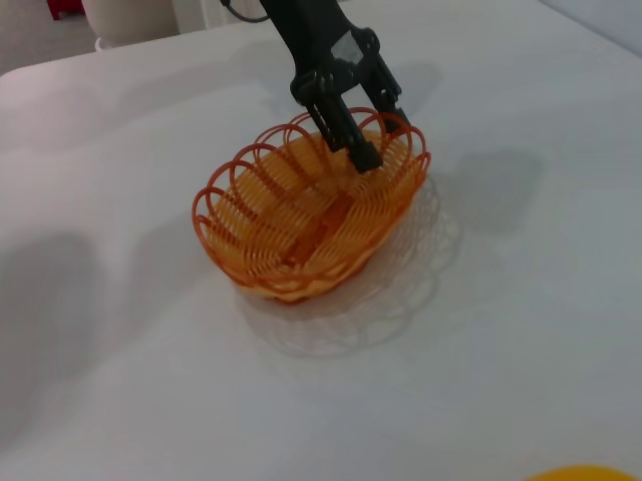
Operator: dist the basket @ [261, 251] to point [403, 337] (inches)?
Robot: It's about 4.5 inches.
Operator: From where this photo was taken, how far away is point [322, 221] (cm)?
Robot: Point [322, 221] sits about 41.0 centimeters away.
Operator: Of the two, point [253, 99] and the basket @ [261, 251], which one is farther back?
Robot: Point [253, 99] is further.
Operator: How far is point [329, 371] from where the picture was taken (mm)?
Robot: I'd say 316 millimeters.
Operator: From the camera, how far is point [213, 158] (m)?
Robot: Roughly 0.489 meters from the viewpoint.
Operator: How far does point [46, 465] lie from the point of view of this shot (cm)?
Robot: Depth: 29.2 centimeters.
